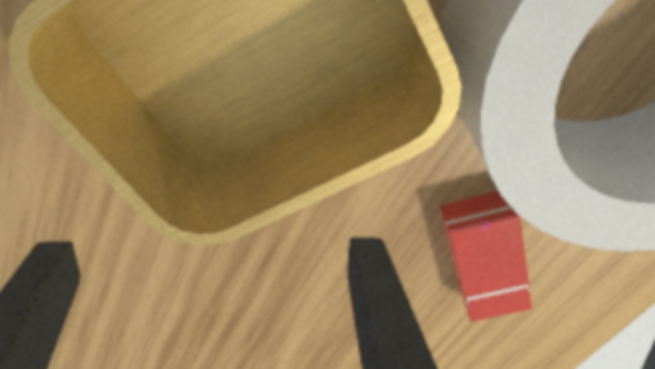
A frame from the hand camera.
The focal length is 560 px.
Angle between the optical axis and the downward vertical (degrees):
36 deg
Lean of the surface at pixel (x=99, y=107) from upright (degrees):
0 deg
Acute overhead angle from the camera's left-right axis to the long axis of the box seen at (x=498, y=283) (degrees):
73 deg
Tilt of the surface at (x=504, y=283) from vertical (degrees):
90 deg
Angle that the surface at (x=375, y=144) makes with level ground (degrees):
90 deg
